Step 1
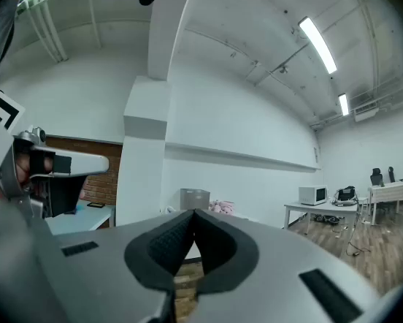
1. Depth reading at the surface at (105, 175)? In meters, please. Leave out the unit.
0.93
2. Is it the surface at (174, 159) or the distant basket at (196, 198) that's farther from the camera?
surface at (174, 159)
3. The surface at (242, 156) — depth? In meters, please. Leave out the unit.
1.65
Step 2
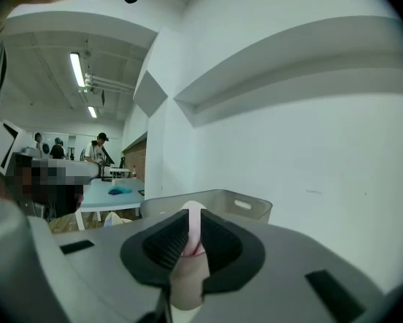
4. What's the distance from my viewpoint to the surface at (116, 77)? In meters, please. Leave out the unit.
1.82
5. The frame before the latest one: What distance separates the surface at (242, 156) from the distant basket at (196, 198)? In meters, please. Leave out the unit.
1.07
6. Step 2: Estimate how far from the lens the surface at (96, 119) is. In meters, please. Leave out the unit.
3.46
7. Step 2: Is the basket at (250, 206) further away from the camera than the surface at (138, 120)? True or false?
false
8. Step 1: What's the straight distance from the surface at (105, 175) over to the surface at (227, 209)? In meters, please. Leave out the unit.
1.32
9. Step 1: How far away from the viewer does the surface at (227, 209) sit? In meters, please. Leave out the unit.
1.04
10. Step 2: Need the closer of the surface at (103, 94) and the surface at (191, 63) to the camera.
surface at (191, 63)
